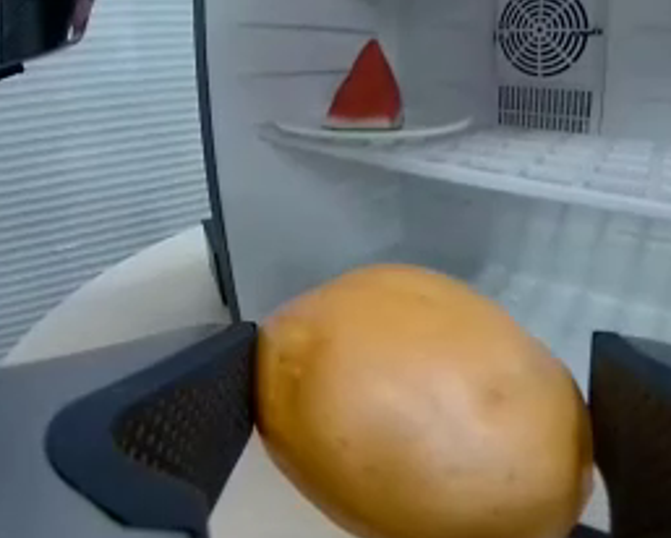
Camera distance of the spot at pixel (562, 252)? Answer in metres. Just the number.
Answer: 0.342
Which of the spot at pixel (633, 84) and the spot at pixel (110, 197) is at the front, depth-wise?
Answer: spot at pixel (633, 84)
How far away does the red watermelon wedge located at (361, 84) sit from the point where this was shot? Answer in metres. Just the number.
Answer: 0.261
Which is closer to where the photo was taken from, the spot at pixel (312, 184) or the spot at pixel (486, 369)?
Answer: spot at pixel (486, 369)
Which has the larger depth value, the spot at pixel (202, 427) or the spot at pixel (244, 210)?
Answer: spot at pixel (244, 210)
